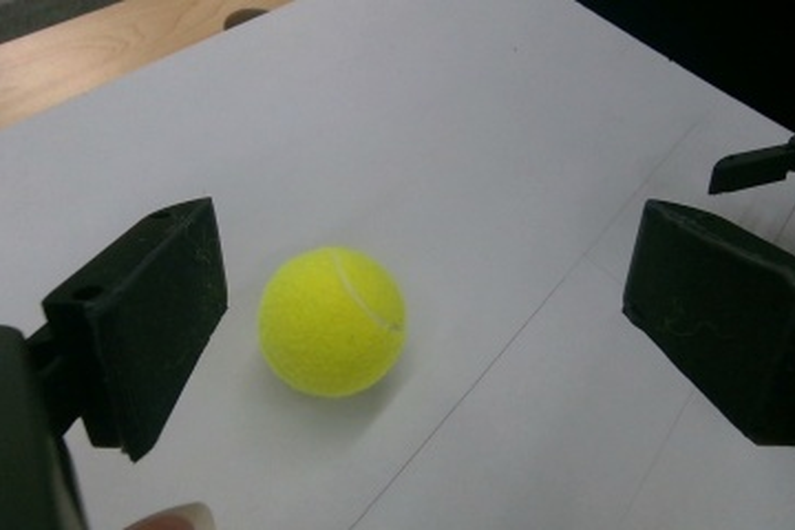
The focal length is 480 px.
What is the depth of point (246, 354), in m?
0.236
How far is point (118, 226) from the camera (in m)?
0.261
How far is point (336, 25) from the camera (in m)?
0.378
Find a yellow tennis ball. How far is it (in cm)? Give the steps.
Pixel: (332, 323)
Edges: (332, 246), (332, 396)
Apparent size = 396 - 246 = 150 px
Physical size: about 6.3 cm
Distance from the camera = focal length * physical size / apparent size = 480 * 6.3 / 150 = 20.2 cm
